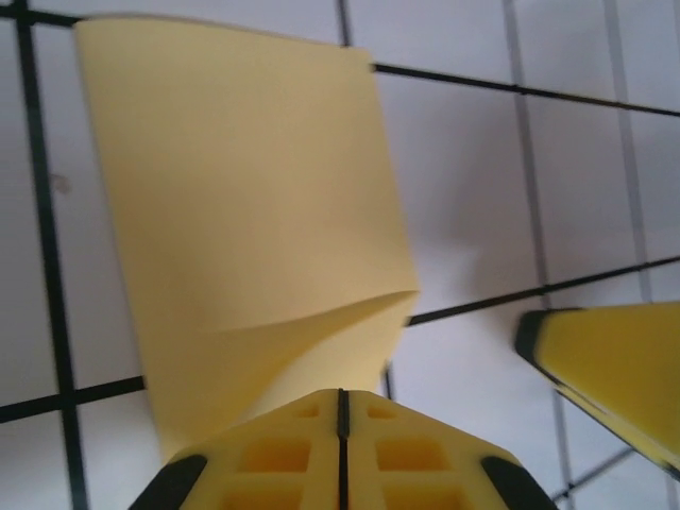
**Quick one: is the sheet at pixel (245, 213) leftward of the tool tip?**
Yes.

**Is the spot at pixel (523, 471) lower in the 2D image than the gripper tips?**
Yes.

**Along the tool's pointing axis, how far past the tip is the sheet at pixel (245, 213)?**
~57 millimeters.

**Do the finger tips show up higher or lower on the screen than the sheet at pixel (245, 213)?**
Lower.

